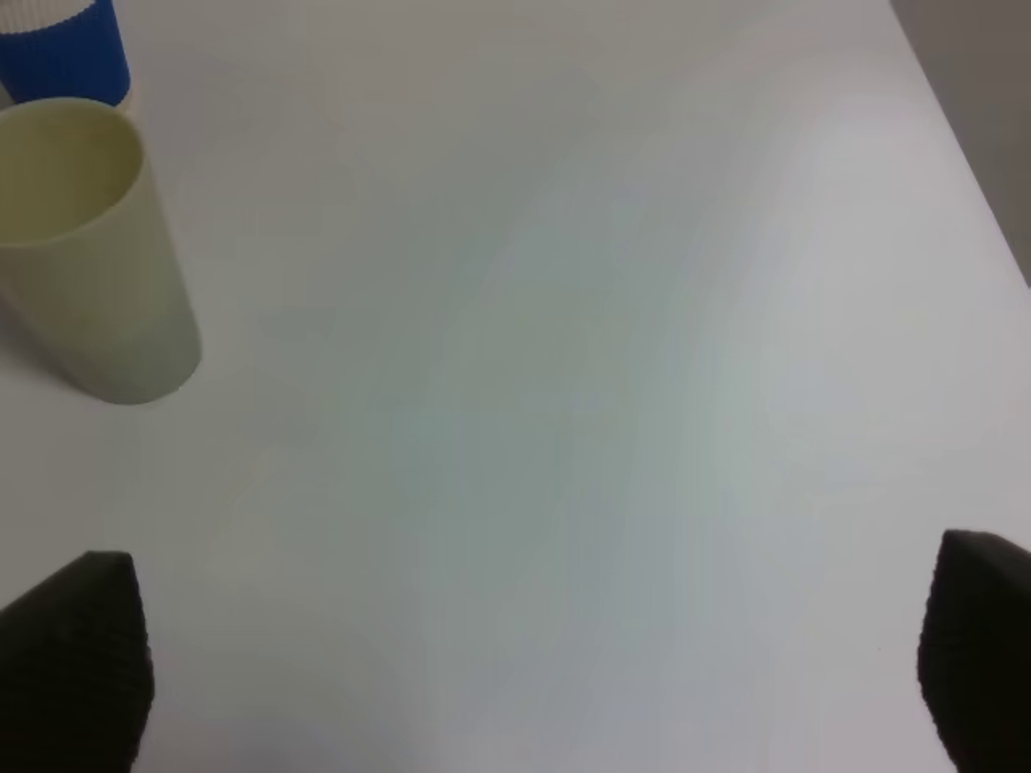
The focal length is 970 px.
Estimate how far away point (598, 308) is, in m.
0.438
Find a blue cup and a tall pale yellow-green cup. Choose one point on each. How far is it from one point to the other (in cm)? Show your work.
Blue cup: at (62, 49), depth ~ 44.0 cm
Tall pale yellow-green cup: at (91, 277), depth ~ 32.9 cm
Offset in the image plane ~ 13.1 cm
Depth offset = 44.0 - 32.9 = 11.1 cm
Total distance = sqrt(offset in the image plane**2 + depth offset**2) = sqrt(13.1**2 + 11.1**2) = 17.2 cm
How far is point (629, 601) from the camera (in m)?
0.351
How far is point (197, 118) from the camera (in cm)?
51.1
